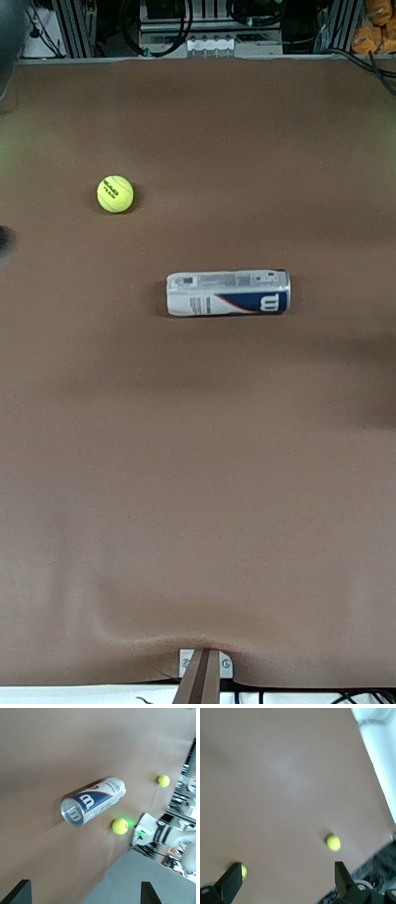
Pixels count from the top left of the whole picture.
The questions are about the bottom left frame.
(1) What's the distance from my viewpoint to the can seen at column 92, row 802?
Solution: 45.4 cm.
